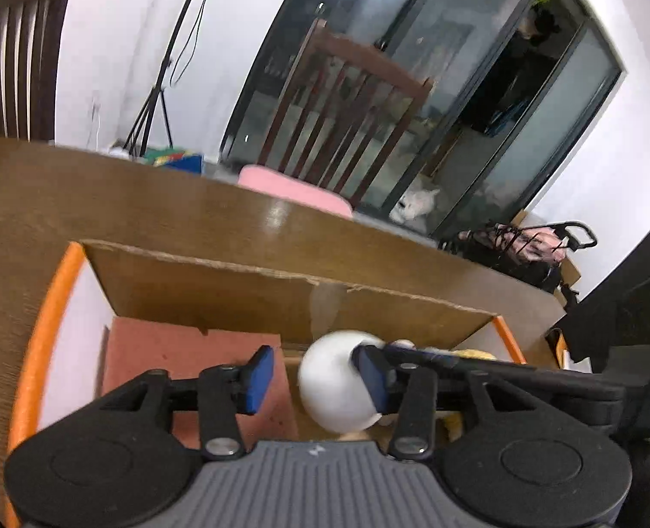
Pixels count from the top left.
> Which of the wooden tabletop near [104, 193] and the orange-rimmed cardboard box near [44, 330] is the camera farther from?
The wooden tabletop.
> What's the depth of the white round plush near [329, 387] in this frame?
172 mm.
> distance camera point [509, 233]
1883 mm.
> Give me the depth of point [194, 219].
274 mm.
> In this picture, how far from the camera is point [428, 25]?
1336 mm.
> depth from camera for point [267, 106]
1589 mm.
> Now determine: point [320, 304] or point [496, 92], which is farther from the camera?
Point [496, 92].
